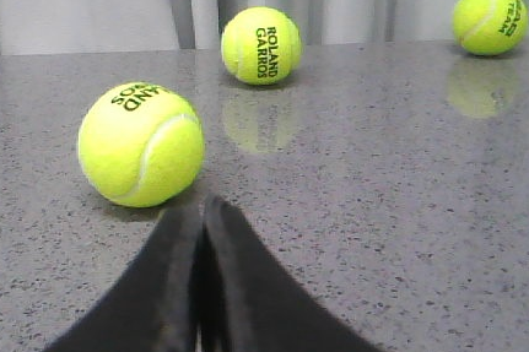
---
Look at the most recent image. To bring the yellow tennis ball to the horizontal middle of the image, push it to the right.
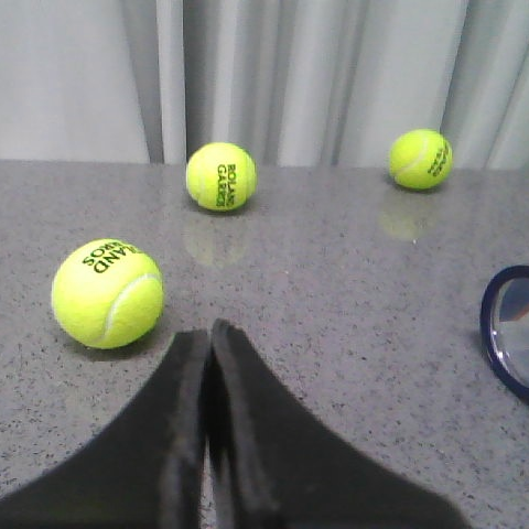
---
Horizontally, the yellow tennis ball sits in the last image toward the left.
